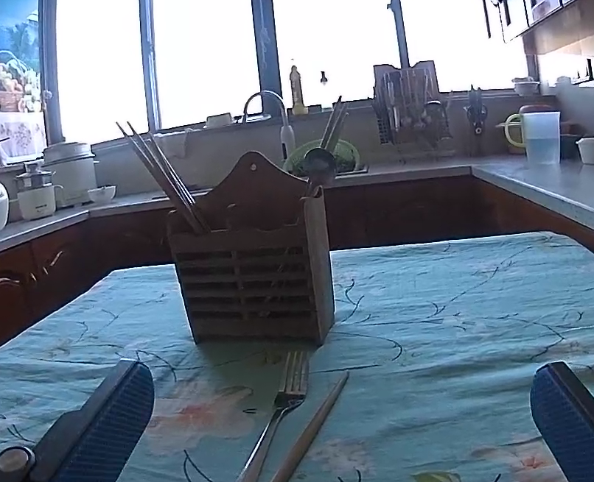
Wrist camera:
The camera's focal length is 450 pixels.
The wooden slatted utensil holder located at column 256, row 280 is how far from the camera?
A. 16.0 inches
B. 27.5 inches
A

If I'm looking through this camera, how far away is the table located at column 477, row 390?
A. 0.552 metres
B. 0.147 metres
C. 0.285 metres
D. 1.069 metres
C

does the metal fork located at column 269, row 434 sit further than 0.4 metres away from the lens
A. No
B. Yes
A

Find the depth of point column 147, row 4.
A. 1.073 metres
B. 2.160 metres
B

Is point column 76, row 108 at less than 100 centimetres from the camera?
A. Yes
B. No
B

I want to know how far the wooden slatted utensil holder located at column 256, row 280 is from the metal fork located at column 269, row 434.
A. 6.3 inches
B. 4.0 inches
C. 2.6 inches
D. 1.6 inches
A

